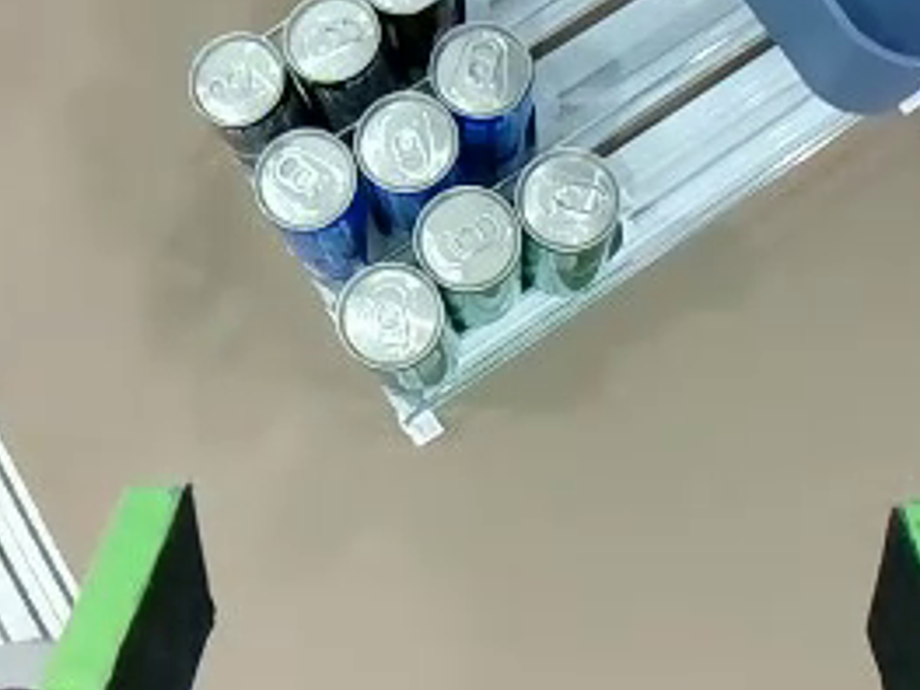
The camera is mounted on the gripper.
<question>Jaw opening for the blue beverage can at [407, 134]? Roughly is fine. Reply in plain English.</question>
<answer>2 inches</answer>
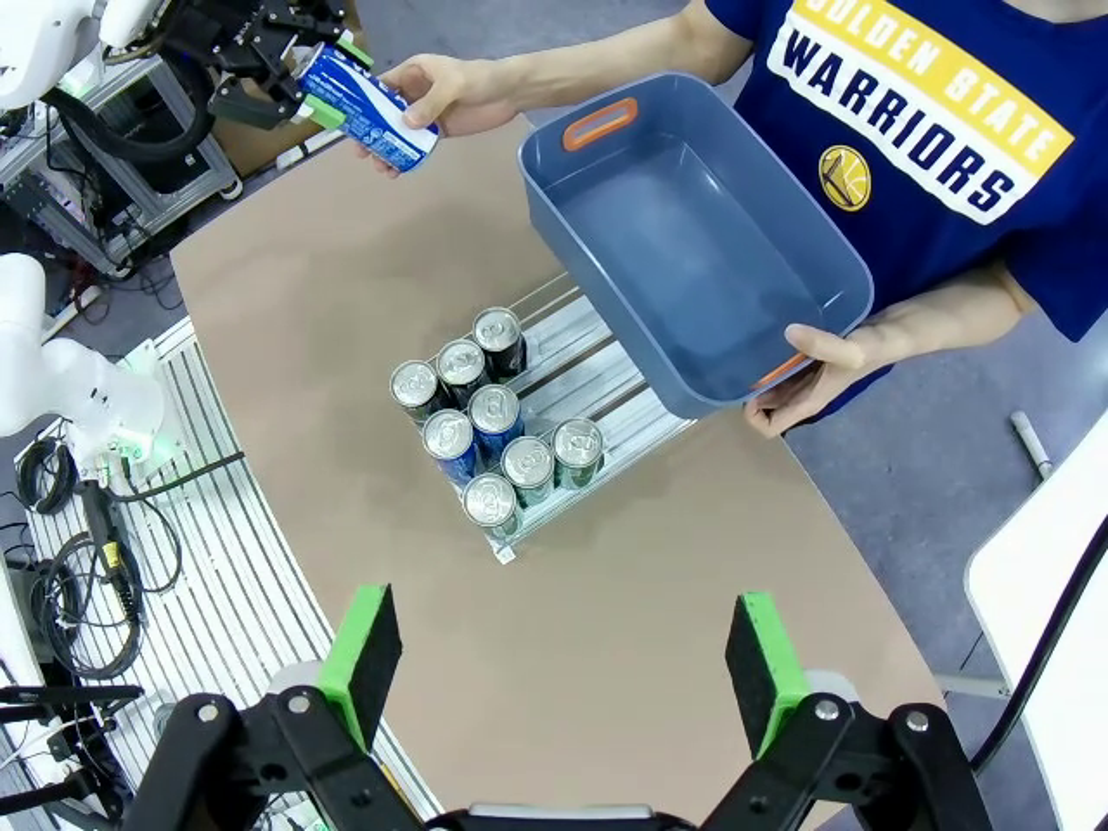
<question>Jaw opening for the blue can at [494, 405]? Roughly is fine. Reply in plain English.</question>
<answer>2 inches</answer>
